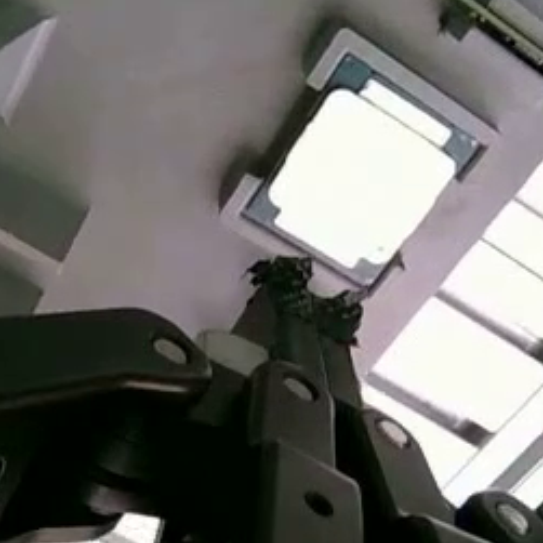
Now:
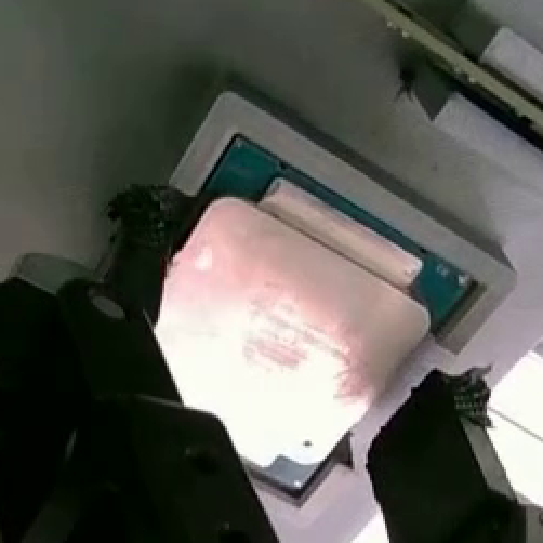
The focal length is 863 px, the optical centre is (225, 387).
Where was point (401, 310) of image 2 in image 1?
[439, 162]
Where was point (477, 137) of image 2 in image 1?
[483, 52]
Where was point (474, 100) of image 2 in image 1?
[483, 30]
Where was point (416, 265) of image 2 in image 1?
[447, 133]
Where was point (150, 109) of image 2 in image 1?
[292, 40]
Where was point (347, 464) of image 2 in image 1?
[401, 266]
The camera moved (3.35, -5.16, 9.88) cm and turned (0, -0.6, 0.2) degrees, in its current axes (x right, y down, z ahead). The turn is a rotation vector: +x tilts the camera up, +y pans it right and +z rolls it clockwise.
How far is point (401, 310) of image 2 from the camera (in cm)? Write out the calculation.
Same point in image 1: (439, 162)
Lens distortion: small
Without the rotation = (439, 162) rotated by (0, 0.6, -0.2) degrees = (448, 161)
Parallax in y = 161 - 310 = -149 px
Pixels from centre = 161 - 387 = -226 px
Depth = (focal length · move down - pixels from centre · move ahead) / parallax = (863 · (-5.16) - (-226) · 9.88) / (-149) = (-4453.08 - (-2232.88)) / (-149) = -2220.2 / (-149) = 14.9 cm
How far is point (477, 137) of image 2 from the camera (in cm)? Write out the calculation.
Same point in image 1: (483, 52)
Lens distortion: small
Without the rotation = (483, 52) rotated by (0, 0.6, -0.2) degrees = (492, 50)
Parallax in y = 50 - 137 = -87 px
Pixels from centre = 50 - 387 = -337 px
Depth = (focal length · move down - pixels from centre · move ahead) / parallax = (863 · (-5.16) - (-337) · 9.88) / (-87) = (-4453.08 - (-3329.56)) / (-87) = -1123.52 / (-87) = 12.9 cm
